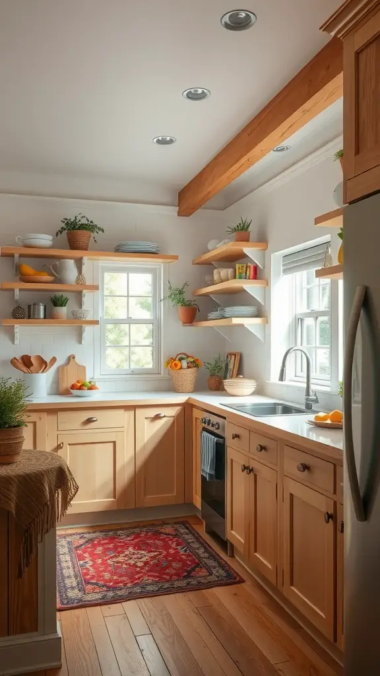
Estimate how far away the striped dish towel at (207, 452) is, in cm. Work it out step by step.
Opposite edges: (208, 432), (208, 480)
Actual span ~ 31.8 cm
Span in the image = 480 - 432 = 48 px
Focal length ~ 560 px
Depth = focal length * actual span / span in the image = 560 * 31.8 / 48 = 371.0 cm
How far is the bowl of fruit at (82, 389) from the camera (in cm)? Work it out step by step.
Opposite edges: (69, 389), (99, 389)
Actual span ~ 22.5 cm
Span in the image = 99 - 69 = 30 px
Depth = focal length * actual span / span in the image = 560 * 22.5 / 30 = 420.0 cm
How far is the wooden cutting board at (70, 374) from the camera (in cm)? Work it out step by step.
Opposite edges: (69, 355), (69, 394)
Actual span ~ 31.2 cm
Span in the image = 394 - 355 = 39 px
Depth = focal length * actual span / span in the image = 560 * 31.2 / 39 = 448.0 cm
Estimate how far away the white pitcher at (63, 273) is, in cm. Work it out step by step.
Opposite edges: (50, 269), (77, 269)
Actual span ~ 21.3 cm
Span in the image = 77 - 50 = 27 px
Depth = focal length * actual span / span in the image = 560 * 21.3 / 27 = 441.8 cm
